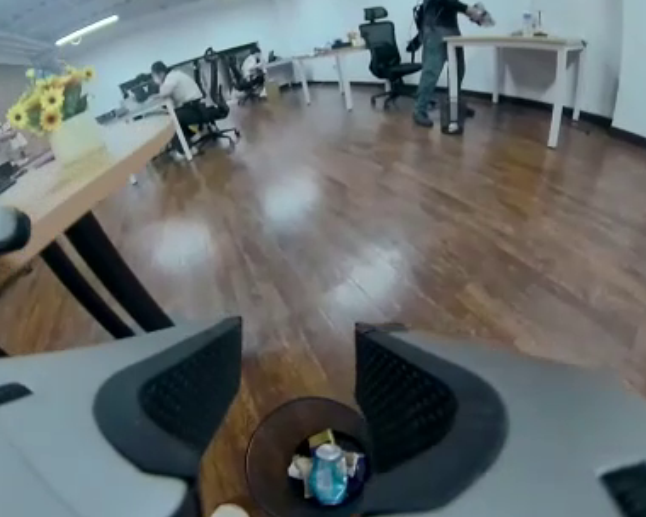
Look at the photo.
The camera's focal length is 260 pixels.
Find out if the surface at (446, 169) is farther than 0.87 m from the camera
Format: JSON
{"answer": true}
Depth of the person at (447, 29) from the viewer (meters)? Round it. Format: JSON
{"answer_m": 1.5}
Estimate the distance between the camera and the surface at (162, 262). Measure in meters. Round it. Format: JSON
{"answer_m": 1.2}
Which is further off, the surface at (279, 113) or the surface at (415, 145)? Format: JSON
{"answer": "surface at (279, 113)"}
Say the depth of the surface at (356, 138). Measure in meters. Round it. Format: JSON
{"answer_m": 2.0}
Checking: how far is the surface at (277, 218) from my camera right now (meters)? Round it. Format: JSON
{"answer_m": 1.4}
